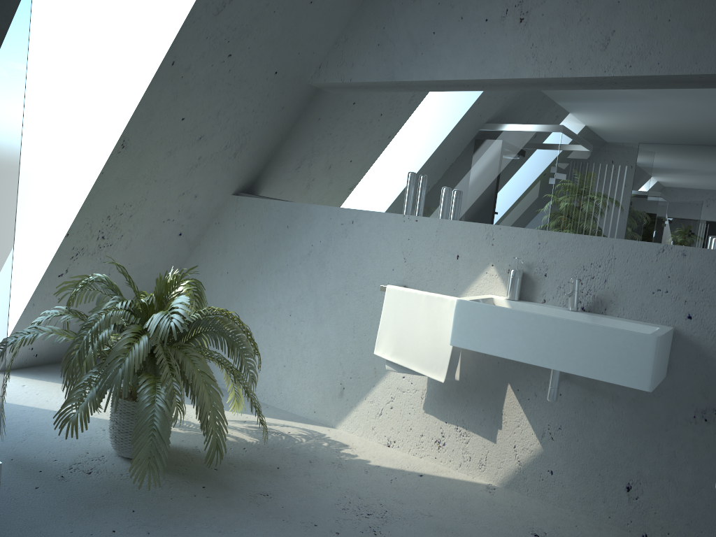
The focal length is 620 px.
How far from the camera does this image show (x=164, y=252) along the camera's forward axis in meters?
3.92

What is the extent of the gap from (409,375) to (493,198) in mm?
998

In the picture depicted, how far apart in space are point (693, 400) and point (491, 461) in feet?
3.07

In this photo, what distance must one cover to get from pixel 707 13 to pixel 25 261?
3561 millimetres

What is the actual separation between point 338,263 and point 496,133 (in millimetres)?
1087

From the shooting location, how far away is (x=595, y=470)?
270 cm

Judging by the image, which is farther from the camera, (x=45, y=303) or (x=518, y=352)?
(x=45, y=303)

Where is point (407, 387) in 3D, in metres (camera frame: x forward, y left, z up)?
(3.21, -0.26, -0.62)

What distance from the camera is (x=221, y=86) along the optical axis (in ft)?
10.5

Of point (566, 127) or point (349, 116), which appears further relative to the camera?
point (349, 116)

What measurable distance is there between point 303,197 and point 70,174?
50.4 inches

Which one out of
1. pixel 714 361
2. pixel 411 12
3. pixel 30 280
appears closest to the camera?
pixel 714 361

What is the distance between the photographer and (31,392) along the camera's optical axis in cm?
345

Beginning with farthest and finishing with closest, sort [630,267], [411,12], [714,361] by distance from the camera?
[411,12] > [630,267] > [714,361]

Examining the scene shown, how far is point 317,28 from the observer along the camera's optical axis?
3303mm

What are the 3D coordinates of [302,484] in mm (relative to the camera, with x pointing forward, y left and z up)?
(2711, 243, -943)

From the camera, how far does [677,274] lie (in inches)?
99.3

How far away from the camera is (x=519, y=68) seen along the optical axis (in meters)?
2.88

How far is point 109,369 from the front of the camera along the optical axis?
238cm

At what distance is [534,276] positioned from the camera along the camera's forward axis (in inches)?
112

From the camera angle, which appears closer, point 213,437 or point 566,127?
point 213,437

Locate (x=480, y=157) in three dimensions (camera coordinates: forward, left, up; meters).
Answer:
(3.12, -0.61, 0.56)

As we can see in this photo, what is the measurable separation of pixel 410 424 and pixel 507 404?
1.78 ft
